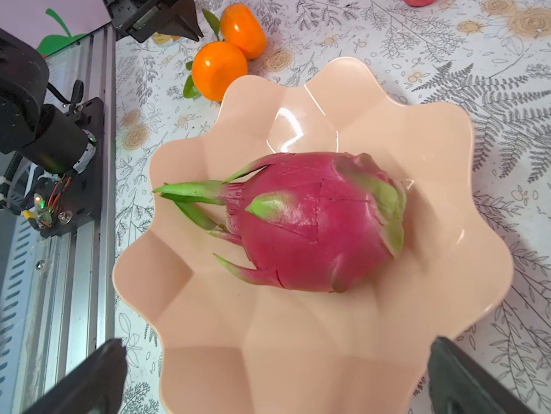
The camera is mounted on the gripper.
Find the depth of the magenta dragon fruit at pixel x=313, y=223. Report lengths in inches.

6.7

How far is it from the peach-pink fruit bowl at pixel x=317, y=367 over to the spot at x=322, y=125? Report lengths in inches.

6.9

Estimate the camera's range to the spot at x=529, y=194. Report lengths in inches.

8.9

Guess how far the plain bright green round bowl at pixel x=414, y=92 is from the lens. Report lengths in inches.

Not visible.

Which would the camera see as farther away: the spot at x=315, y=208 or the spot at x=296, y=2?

spot at x=296, y=2

